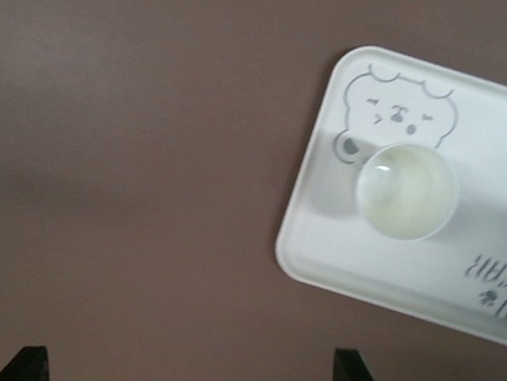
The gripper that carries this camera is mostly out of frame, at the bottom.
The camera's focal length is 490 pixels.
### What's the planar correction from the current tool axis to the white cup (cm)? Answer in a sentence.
Move the gripper 18.1 centimetres to the right and 4.2 centimetres up.

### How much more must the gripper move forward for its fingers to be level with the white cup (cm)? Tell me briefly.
Roughly 28.6 centimetres.

